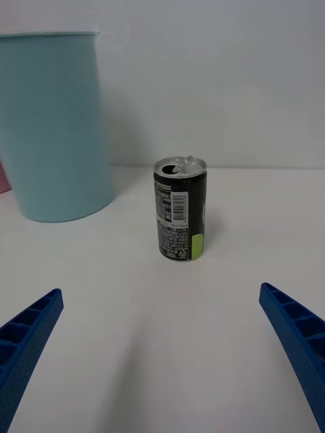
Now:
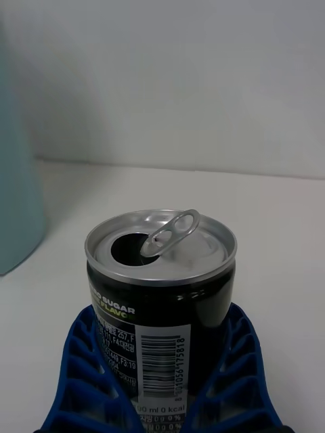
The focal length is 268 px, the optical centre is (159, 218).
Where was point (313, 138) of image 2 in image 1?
[288, 139]
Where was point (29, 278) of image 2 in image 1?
[104, 215]
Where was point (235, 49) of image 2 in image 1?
[225, 88]
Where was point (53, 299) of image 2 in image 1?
[117, 222]
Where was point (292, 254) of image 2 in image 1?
[261, 206]
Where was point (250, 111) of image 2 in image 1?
[241, 124]
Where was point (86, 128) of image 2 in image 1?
[137, 143]
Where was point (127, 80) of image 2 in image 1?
[161, 112]
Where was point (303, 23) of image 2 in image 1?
[264, 70]
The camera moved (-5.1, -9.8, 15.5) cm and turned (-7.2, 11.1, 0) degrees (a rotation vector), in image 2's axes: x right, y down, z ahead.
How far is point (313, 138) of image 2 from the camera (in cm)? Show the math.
In image 1: (288, 139)
Lens distortion: small
With the camera's turn undone = (288, 139) rotated by (7.2, -11.1, 0) degrees = (233, 108)
Disparity in x = 233 - 313 = -80 px
Pixels from centre = 233 - 159 = 74 px
Depth = (focal length × move right - pixels from centre × move ahead) / disparity = (268 × (-5.1) - 74 × 15.5) / (-80) = (-1366.8 - 1147) / (-80) = -2513.8 / (-80) = 31.4 cm
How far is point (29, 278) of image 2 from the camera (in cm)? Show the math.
In image 1: (104, 215)
Lens distortion: small
With the camera's turn undone = (104, 215) rotated by (7.2, -11.1, 0) degrees = (46, 180)
Disparity in y = 180 - 278 = -98 px
Pixels from centre = 180 - 218 = -38 px
Depth = (focal length × move down - pixels from centre × move ahead) / disparity = (268 × (-9.8) - (-38) × 15.5) / (-98) = (-2626.4 - (-589)) / (-98) = -2037.4 / (-98) = 20.8 cm
